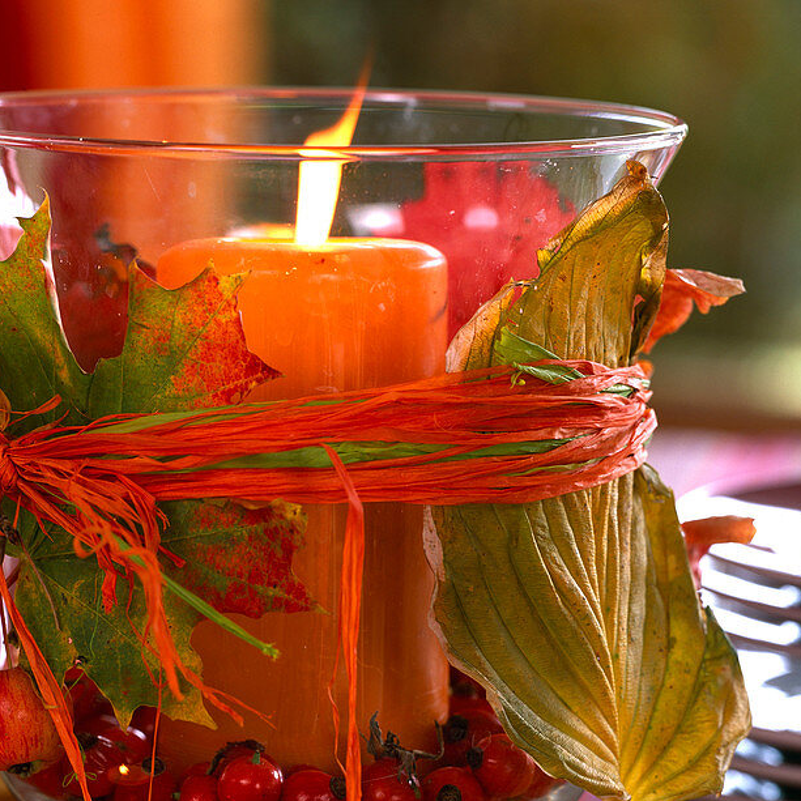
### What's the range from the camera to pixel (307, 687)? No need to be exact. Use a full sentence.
The photo places pixel (307, 687) at a depth of 56 cm.

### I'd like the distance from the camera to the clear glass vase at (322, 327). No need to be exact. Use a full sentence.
The estimated depth of the clear glass vase at (322, 327) from the camera is 54 cm.

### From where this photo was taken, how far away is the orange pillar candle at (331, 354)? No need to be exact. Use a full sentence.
The camera sees the orange pillar candle at (331, 354) at a depth of 55 cm.

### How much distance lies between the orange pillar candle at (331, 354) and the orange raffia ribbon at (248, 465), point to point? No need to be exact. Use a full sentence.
The orange pillar candle at (331, 354) and the orange raffia ribbon at (248, 465) are 4 cm apart.

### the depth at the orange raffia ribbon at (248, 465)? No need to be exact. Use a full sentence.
The photo places the orange raffia ribbon at (248, 465) at a depth of 52 cm.

